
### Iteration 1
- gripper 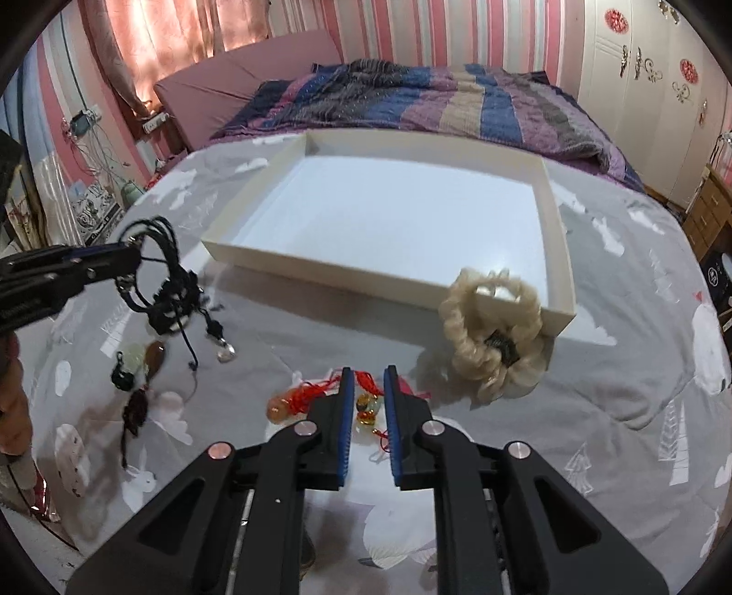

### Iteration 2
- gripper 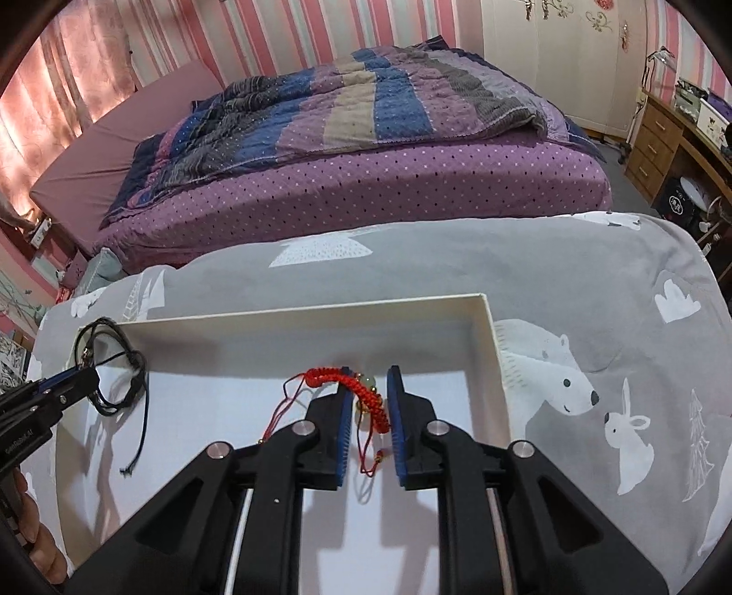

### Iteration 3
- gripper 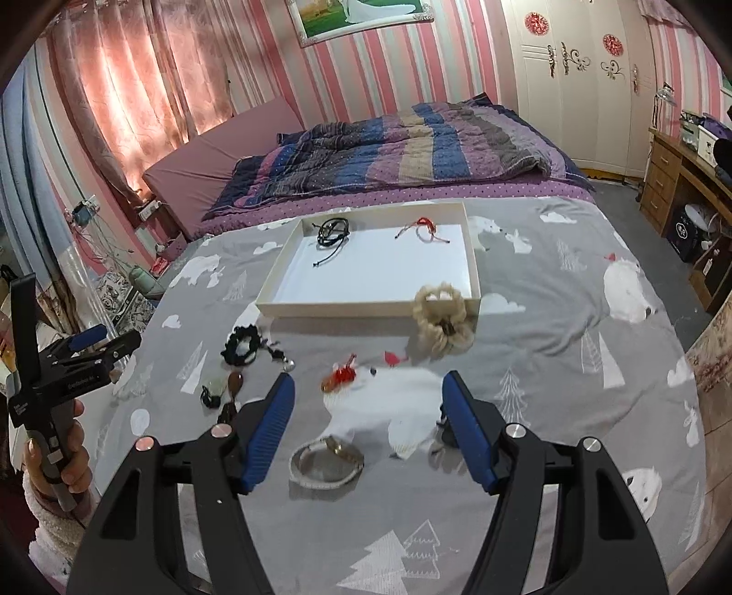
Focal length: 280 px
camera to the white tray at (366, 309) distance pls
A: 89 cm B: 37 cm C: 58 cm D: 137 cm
B
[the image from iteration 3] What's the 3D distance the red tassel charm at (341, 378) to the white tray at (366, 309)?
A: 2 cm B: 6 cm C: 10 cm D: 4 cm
C
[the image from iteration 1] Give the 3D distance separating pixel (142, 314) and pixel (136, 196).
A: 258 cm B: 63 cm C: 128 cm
C
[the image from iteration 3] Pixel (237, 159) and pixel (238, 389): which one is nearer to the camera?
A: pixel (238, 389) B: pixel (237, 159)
A
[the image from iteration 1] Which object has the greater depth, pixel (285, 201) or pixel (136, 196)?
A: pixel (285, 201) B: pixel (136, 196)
B
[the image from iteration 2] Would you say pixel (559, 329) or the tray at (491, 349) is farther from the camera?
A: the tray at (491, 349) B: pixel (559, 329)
B
